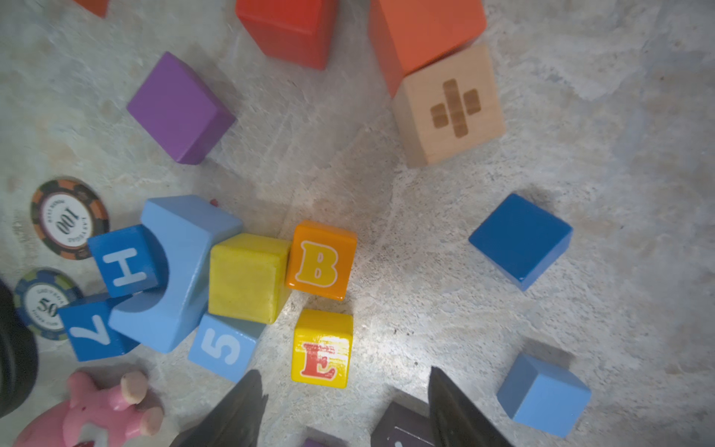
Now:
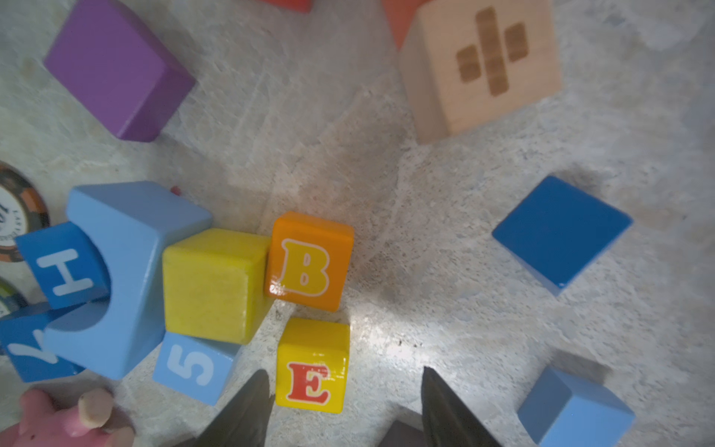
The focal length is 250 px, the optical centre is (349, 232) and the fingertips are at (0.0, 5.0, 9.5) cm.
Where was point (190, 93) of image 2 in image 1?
[230, 128]
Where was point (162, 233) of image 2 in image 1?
[212, 235]
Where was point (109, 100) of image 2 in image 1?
[173, 134]
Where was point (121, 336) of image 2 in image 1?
[172, 317]
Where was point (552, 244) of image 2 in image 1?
[514, 247]
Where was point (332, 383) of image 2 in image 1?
[339, 361]
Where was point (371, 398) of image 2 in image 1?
[371, 381]
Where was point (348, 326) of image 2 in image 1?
[352, 317]
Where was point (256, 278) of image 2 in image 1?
[281, 270]
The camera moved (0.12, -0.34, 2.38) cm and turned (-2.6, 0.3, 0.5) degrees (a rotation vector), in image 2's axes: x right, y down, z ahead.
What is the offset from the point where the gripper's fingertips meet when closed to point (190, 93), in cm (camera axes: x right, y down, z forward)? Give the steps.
Same point in image 1: (230, 128)
Lens distortion: small
Without the rotation = (230, 128) rotated by (2.6, -0.3, -0.5) degrees = (225, 115)
Shift in x = 225 - 190 = 35 px
Pixels from centre = 225 - 349 = -124 px
Depth = (focal length * move right - pixels from centre * move ahead) / shift = (250 * 0.12 - (-124) * 2.38) / 35 = (30 - (-295.12)) / 35 = 325.12 / 35 = 9.3 cm
Right of the camera: about -5.9 cm
Down from the camera: about -4.8 cm
From the fingertips = (right, down, depth) - fingertips = (-5.9, -4.8, 9.3) - (0.0, 5.0, 9.5) = (-5.9, -9.8, -0.2) cm
Would closing now pinch that exact spot? no
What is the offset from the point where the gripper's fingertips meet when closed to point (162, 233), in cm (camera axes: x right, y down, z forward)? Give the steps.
Same point in image 1: (212, 235)
Lens distortion: small
Without the rotation = (212, 235) rotated by (2.6, -0.3, -0.5) degrees = (210, 225)
Shift in x = 210 - 162 = 48 px
Pixels from centre = 210 - 349 = -139 px
Depth = (focal length * move right - pixels from centre * move ahead) / shift = (250 * 0.12 - (-139) * 2.38) / 48 = (30 - (-330.82)) / 48 = 360.82 / 48 = 7.5 cm
Right of the camera = (x - centre x) * depth / focal length = (162 - 349) * 7.5 / 250 = -5.6 cm
Down from the camera = (y - centre y) * depth / focal length = (233 - 232) * 7.5 / 250 = 0.0 cm
From the fingertips = (right, down, depth) - fingertips = (-5.6, 0.0, 7.5) - (0.0, 5.0, 9.5) = (-5.6, -5.0, -2.0) cm
Would closing now pinch that exact spot? no
